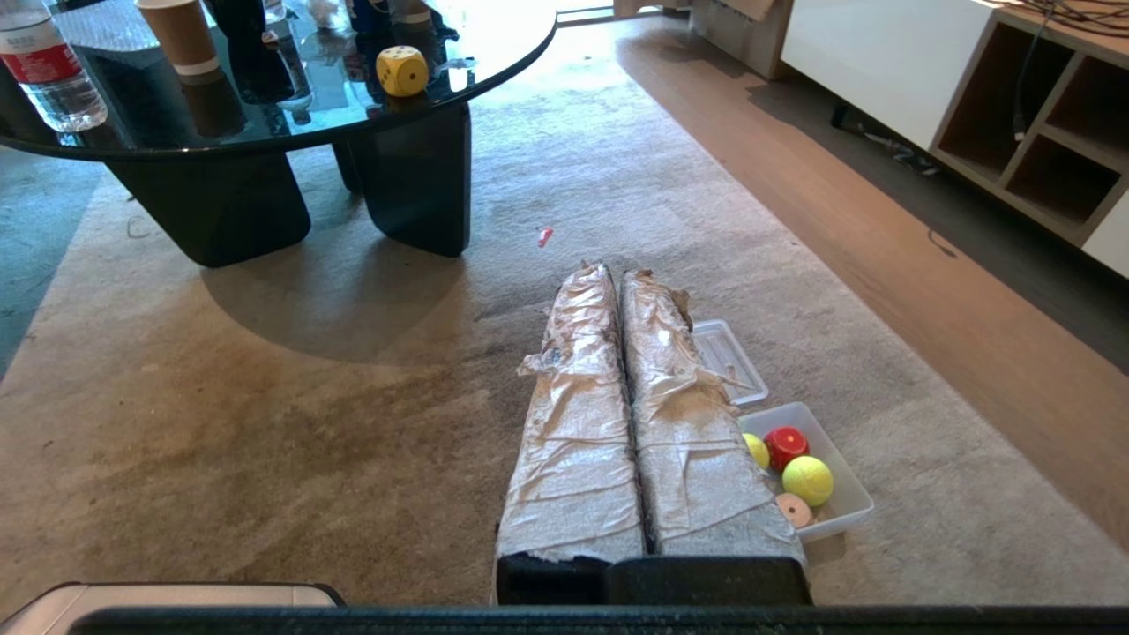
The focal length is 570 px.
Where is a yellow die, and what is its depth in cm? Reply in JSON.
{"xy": [401, 64], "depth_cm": 72.7}
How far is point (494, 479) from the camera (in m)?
0.843
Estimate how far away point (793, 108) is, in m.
1.707
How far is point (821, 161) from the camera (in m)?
1.488
